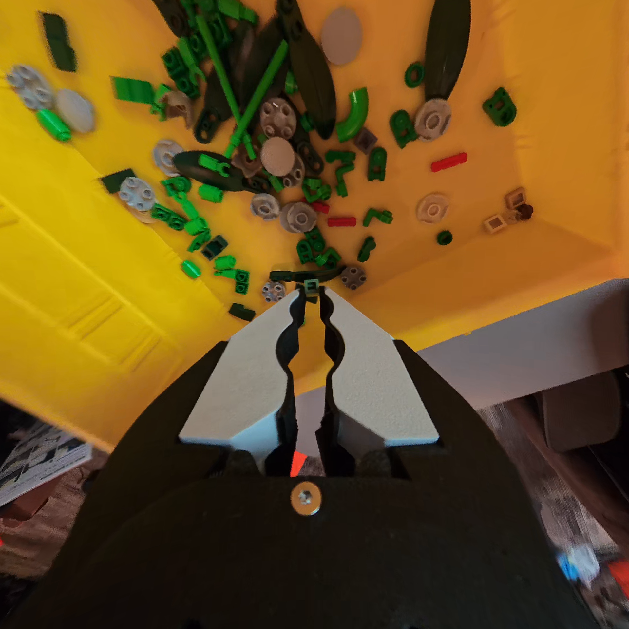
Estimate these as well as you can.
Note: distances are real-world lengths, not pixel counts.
How far apart, point to point, are pixel column 370, row 9 and pixel column 162, row 453?
16.4cm
How far is pixel column 98, row 155 from where the picture was taken?
13.3cm
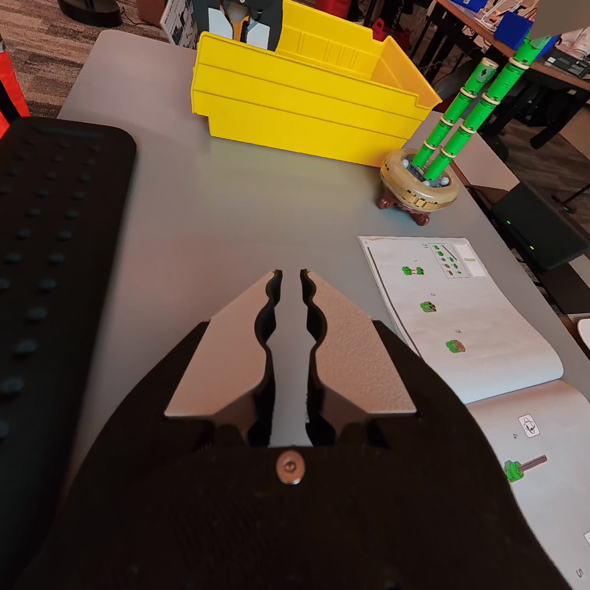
How far apart, point to point, are pixel column 31, row 335 and pixel column 447, row 202?
40.0cm
How far is pixel column 447, row 202 from where the picture was taken?
30.2cm
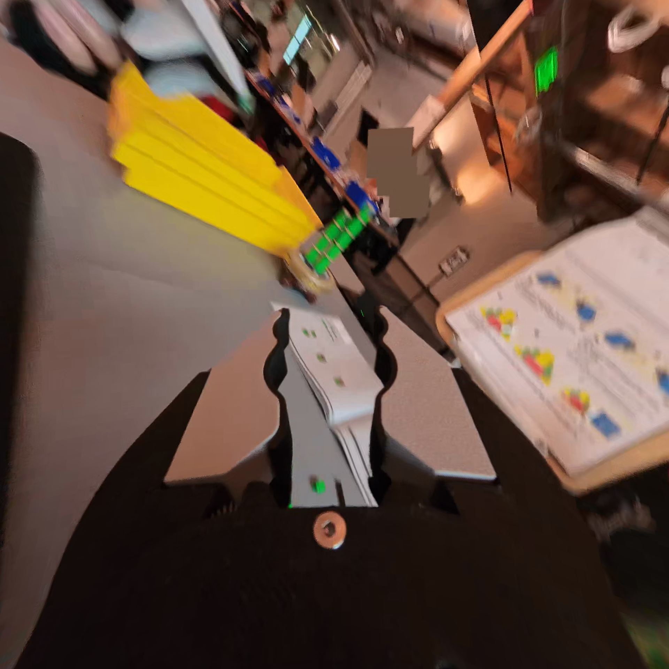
How far apart, point to point, are pixel column 455, row 311 and pixel column 394, row 470?
49.9cm
How far is pixel column 382, row 525 from where the picture was taken?
5.1cm
